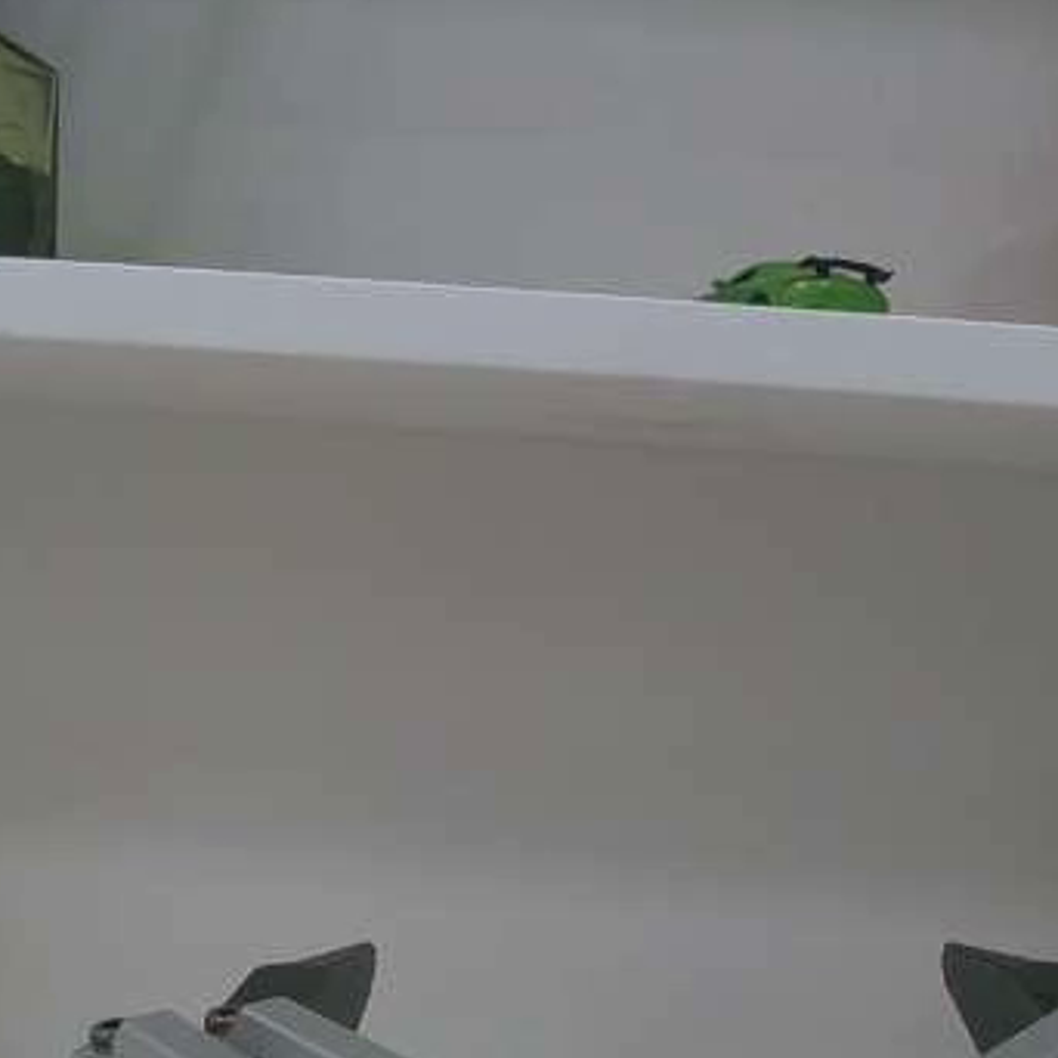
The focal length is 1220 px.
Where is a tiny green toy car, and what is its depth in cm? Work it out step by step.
Location: (812, 283)
Edges: (730, 277), (881, 287)
Size in pixels = √((881 − 730)² + (287 − 277)²) = 151 px
Physical size ≈ 4.4 cm
Distance = focal length × physical size ÷ size in pixels = 1220 × 4.4 ÷ 151 = 35.5 cm
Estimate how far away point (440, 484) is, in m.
0.517
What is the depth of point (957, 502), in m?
0.511
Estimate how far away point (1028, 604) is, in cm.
51.7
